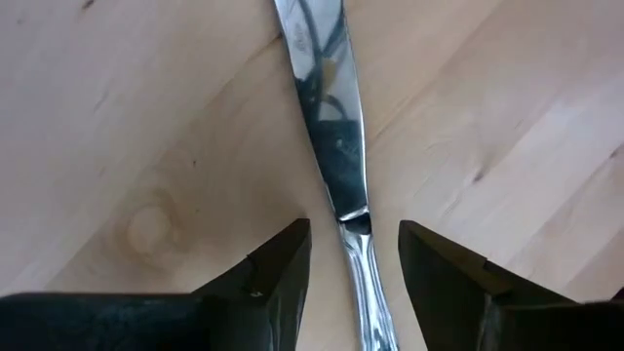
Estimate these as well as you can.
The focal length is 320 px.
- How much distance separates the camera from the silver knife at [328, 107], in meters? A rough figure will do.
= 0.09
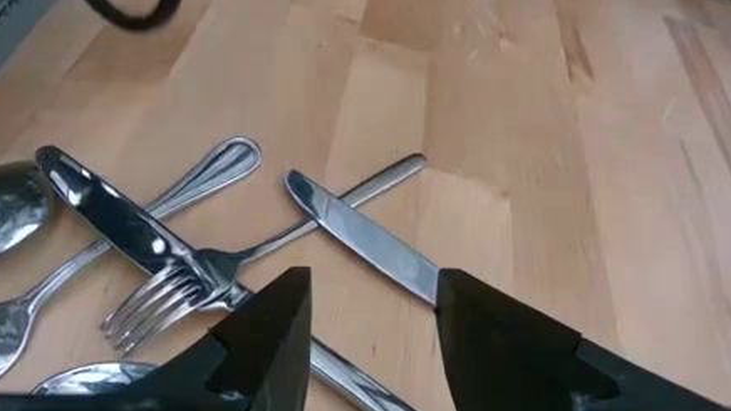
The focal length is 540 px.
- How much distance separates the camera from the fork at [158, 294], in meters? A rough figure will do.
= 0.20
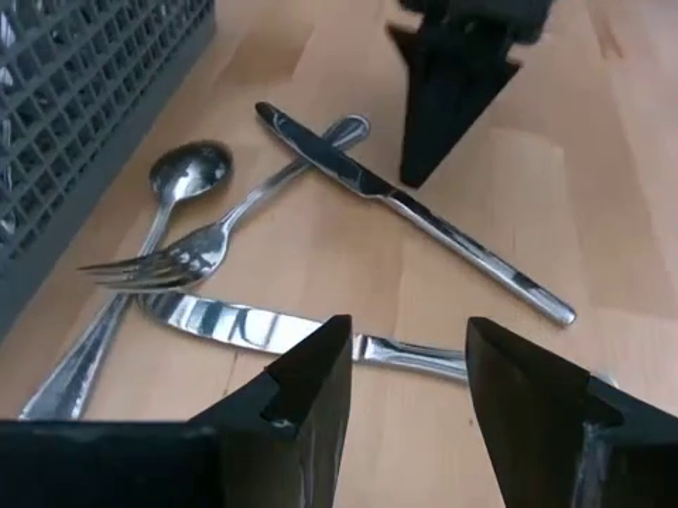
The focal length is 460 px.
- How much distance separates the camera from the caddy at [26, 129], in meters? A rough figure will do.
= 0.19
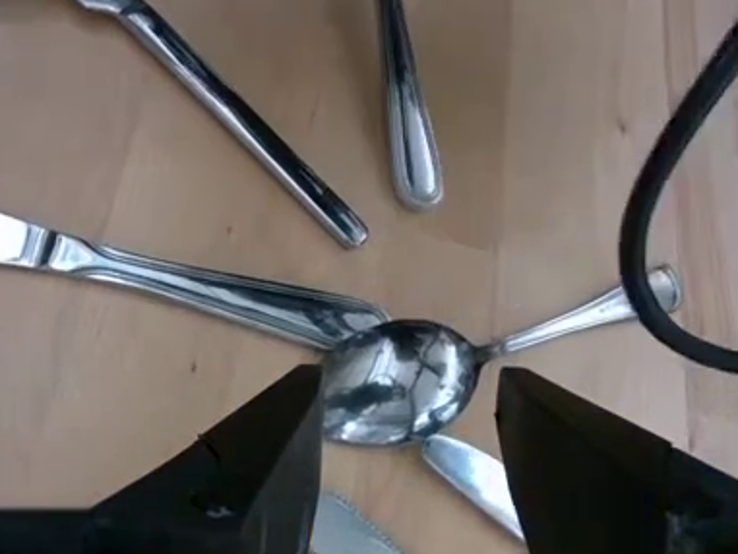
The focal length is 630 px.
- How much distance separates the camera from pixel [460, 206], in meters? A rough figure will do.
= 0.25
